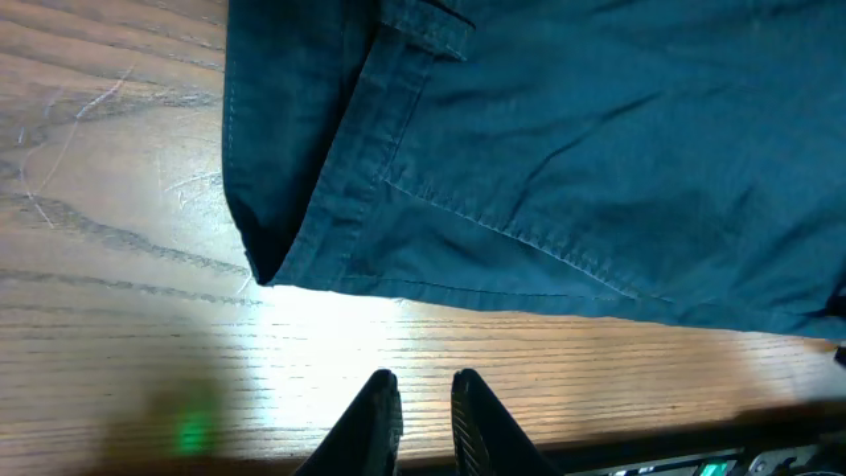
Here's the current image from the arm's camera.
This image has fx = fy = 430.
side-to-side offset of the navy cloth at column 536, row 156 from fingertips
48 millimetres to the right.
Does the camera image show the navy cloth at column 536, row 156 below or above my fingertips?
Above.
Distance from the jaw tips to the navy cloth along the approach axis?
113 millimetres.
